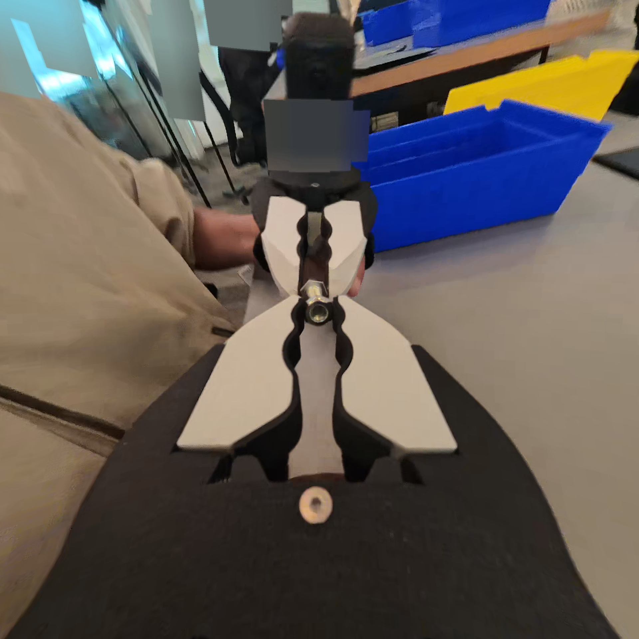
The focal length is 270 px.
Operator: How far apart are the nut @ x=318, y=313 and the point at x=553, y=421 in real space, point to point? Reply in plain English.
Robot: From the nut @ x=318, y=313 to the point at x=553, y=421 it is 215 mm.
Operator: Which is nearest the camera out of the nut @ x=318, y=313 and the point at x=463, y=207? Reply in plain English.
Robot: Between the nut @ x=318, y=313 and the point at x=463, y=207, the one more in the foreground is the nut @ x=318, y=313.
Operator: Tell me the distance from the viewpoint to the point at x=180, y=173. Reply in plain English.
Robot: The scene depth at the point at x=180, y=173 is 3562 mm.
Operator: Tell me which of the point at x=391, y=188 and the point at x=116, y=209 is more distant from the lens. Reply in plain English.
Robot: Comparing how far the point at x=391, y=188 and the point at x=116, y=209 are from the camera, the farther is the point at x=391, y=188.
